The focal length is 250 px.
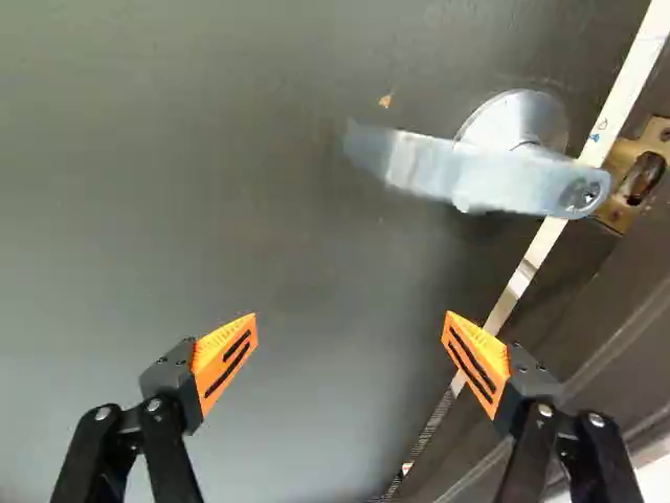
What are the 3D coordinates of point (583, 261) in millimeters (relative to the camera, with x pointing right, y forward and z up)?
(179, 183, 0)

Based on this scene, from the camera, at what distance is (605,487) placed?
0.074 metres

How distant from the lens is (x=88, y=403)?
21.7 cm

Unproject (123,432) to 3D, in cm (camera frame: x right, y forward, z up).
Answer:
(-8.9, 9.9, -6.9)

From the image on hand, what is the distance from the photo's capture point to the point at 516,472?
81 millimetres

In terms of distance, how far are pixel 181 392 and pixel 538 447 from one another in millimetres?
144

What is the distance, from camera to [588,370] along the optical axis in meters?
0.177

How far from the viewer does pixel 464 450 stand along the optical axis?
316 millimetres

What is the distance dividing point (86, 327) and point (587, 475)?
30.0 cm

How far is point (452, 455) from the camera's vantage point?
0.339m

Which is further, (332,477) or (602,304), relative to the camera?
(332,477)

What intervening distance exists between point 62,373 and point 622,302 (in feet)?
1.349

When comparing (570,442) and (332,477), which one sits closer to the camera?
(570,442)

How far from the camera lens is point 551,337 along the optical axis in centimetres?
20.3

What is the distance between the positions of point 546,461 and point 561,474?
0.643 ft

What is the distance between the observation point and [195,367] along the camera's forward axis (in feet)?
0.392

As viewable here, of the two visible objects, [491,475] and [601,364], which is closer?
[601,364]
